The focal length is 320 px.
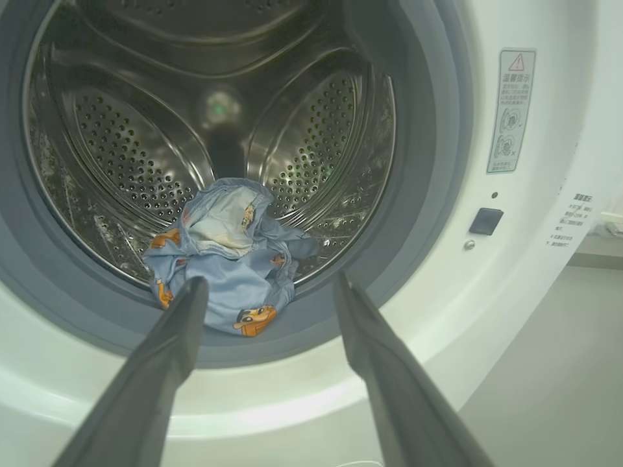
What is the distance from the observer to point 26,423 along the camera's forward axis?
22.3 cm

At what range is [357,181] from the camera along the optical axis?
526 millimetres

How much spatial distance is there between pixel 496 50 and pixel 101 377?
14.52 inches

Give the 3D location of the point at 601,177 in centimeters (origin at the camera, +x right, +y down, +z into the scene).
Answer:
(21.2, -4.1, 24.4)

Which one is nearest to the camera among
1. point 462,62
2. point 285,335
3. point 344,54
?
point 462,62

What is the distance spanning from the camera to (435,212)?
0.242 meters

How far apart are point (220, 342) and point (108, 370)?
0.095 m

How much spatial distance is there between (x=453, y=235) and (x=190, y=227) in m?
0.232

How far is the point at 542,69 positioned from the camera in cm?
20.7

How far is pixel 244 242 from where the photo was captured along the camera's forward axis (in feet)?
1.002

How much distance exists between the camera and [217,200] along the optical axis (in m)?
0.315

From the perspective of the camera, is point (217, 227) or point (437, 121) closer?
point (437, 121)

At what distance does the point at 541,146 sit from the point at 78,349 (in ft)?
1.225

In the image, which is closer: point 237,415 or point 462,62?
point 462,62

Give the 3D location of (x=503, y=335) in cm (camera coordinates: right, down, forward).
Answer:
(18.1, 9.8, 31.9)

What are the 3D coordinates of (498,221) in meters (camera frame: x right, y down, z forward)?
(0.146, -0.009, 0.263)

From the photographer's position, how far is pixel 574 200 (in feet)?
0.815

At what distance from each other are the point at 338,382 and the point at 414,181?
0.205 metres

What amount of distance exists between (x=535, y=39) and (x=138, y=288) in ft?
1.159

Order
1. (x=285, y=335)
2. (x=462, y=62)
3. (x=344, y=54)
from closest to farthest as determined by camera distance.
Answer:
(x=462, y=62) < (x=285, y=335) < (x=344, y=54)

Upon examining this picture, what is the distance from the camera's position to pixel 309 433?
0.340 m

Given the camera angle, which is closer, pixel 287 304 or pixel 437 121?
pixel 437 121

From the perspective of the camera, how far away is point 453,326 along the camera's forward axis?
0.982ft
